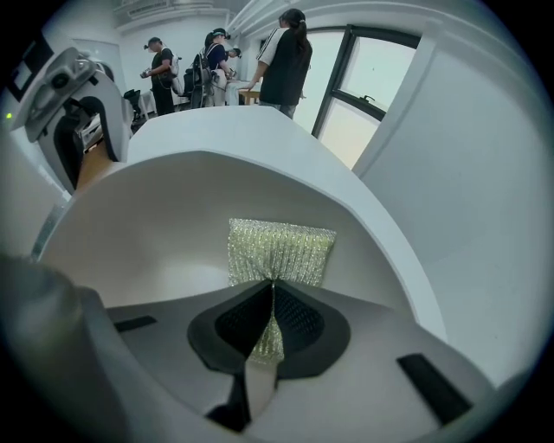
the surface at (x=205, y=302) to the surface at (x=205, y=131) dist	17 inches
depth of the surface at (x=203, y=123)	14 inches
closer to camera (the surface at (x=311, y=113) vs the surface at (x=205, y=131))	The surface at (x=205, y=131)
